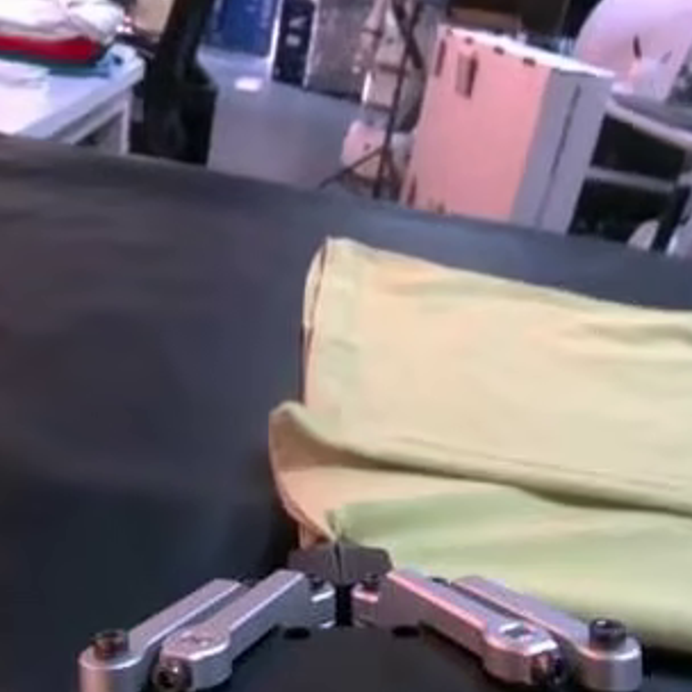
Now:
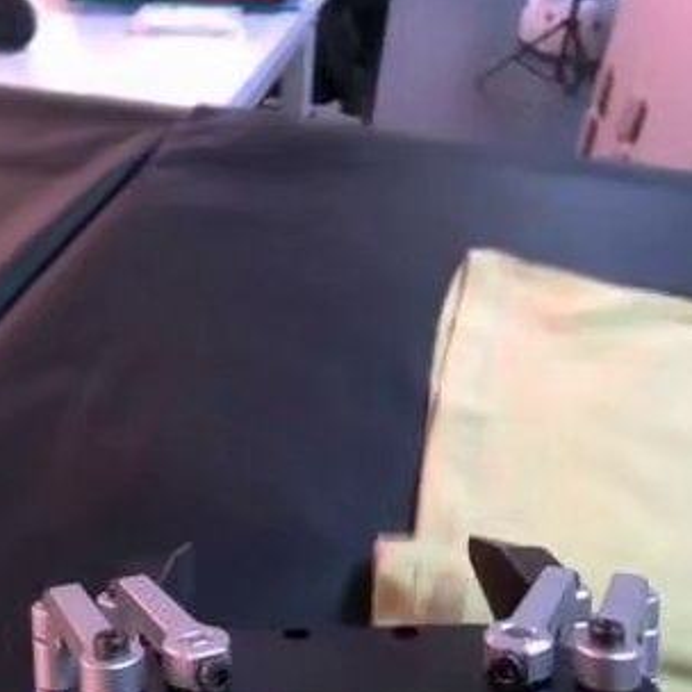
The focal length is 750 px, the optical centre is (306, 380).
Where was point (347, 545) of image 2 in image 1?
[71, 482]
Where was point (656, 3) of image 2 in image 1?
[445, 121]
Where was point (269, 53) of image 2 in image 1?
[76, 103]
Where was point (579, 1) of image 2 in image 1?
[391, 134]
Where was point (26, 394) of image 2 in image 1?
out of view
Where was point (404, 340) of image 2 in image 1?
[167, 317]
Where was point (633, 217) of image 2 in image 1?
[406, 240]
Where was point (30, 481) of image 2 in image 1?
out of view
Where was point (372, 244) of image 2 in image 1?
[147, 243]
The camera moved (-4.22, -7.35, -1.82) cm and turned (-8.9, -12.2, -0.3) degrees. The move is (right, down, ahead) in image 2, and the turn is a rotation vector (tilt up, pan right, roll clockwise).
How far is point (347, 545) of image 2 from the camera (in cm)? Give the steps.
Match in image 1: (71, 482)
Lens distortion: small
Corrected for the turn = (71, 482) rotated by (8.9, 12.2, 0.3) degrees = (239, 362)
Disparity in y = 362 − 545 = -183 px
Pixels from centre = 362 − 380 = -18 px
Depth = (focal length × move down − pixels from centre × move ahead) / disparity = (750 × (-7.35) − (-18) × (-1.82)) / (-183) = (-5512.5 − 32.76) / (-183) = -5545.26 / (-183) = 30.3 cm
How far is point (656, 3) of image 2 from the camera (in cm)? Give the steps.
Match in image 1: (445, 121)
Lens distortion: small
Corrected for the turn = (445, 121) rotated by (8.9, 12.2, 0.3) degrees = (639, -41)
Disparity in y = -41 − 3 = -44 px
Pixels from centre = -41 − 380 = -421 px
Depth = (focal length × move down − pixels from centre × move ahead) / disparity = (750 × (-7.35) − (-421) × (-1.82)) / (-44) = (-5512.5 − 766.22) / (-44) = -6278.72 / (-44) = 142.7 cm
